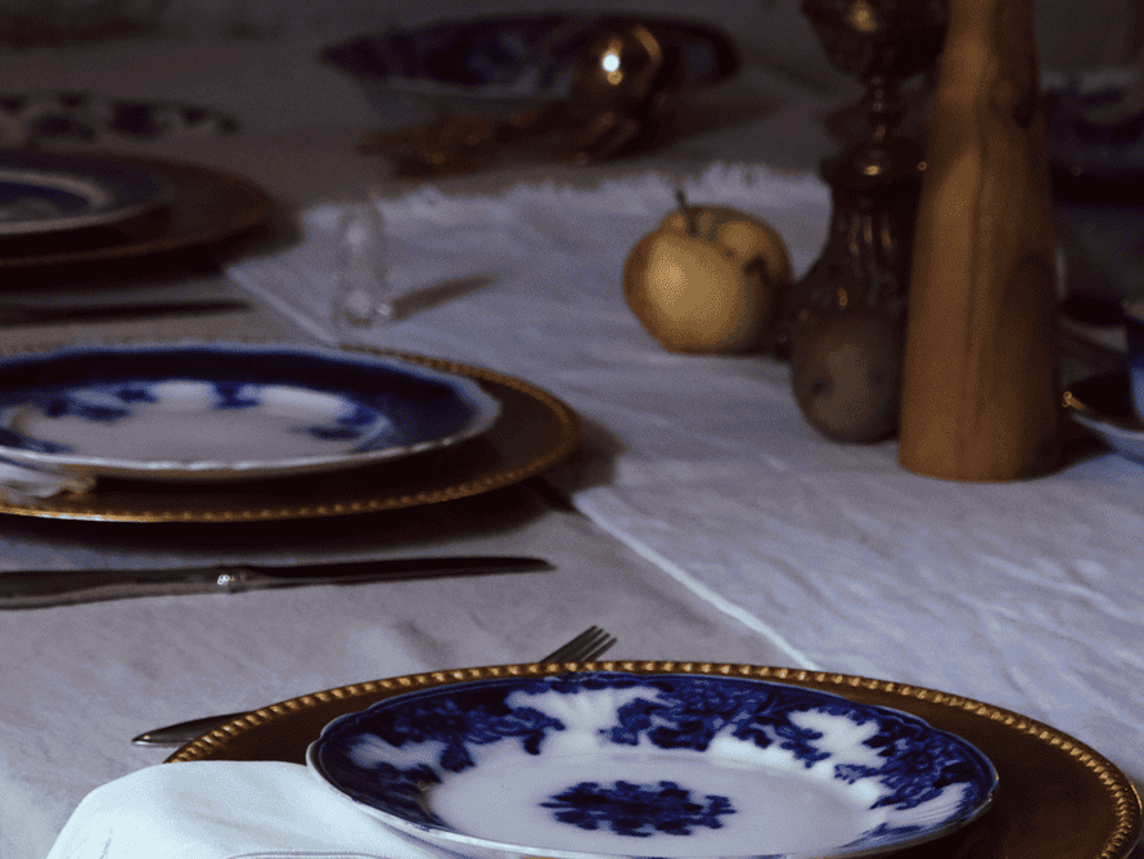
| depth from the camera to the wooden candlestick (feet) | 6 |
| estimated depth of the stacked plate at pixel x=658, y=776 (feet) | 5 |
